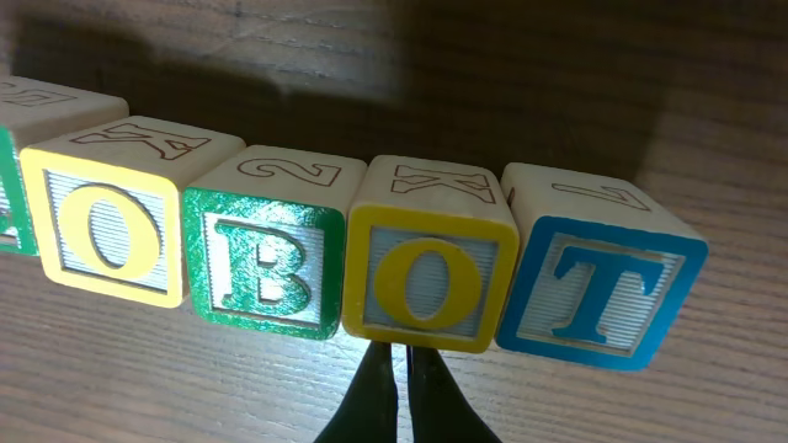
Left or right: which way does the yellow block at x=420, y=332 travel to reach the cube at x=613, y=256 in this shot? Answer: Right
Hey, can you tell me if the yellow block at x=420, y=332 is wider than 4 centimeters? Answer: No
